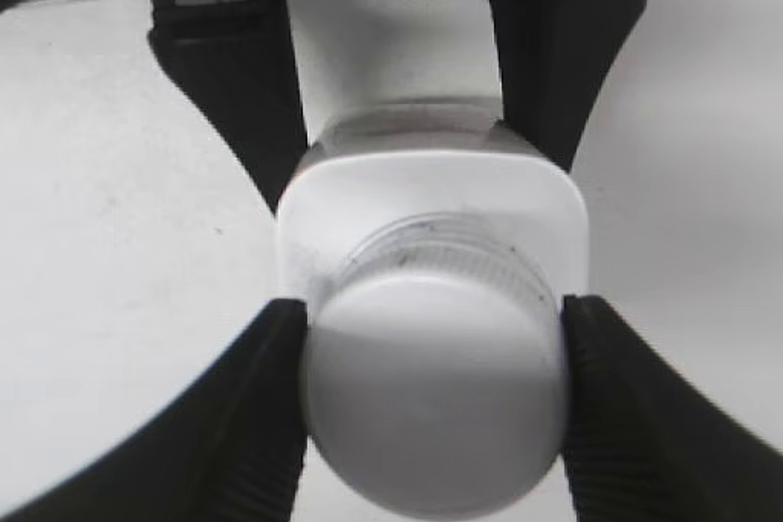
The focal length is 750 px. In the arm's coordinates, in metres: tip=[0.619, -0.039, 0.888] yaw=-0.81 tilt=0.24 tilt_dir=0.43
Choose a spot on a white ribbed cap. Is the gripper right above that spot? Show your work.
White ribbed cap: at (433, 388)
Spot straight below the gripper: (436, 356)
Error right in the picture ≈ -0.003 m
Error up in the picture ≈ 0.007 m, ignoring height (the point only appears below the landing spot because of the viewpoint)
Picture right, in the arm's axes = (cos(yaw), sin(yaw)) = (cos(-0.81), sin(-0.81)) = (0.689, -0.724)
Picture up, in the arm's axes = (-sin(yaw), cos(yaw)) = (0.724, 0.689)
Move = error right · picture right + error up · picture up = -0.003 · (0.689, -0.724) + 0.007 · (0.724, 0.689) = (0.003, 0.007) m
Goal = tip + move = (0.619, -0.039) + (0.003, 0.007) = (0.622, -0.032) m
Length of the move = √(0.003² + 0.007²) = 0.008 m
Lined up (within 0.02 m)? 0.008 < 0.02, so yes
